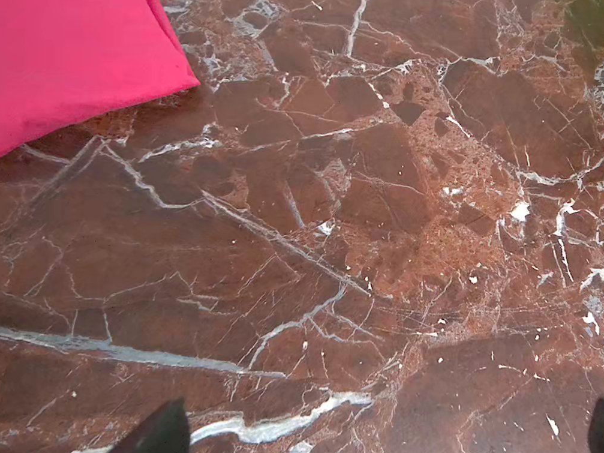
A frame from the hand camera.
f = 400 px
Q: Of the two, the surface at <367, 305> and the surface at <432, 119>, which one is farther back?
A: The surface at <432, 119>.
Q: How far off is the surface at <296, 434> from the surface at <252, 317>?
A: About 75mm.
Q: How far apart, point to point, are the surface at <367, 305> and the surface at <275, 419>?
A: About 89mm.
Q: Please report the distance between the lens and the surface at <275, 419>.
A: About 273mm.
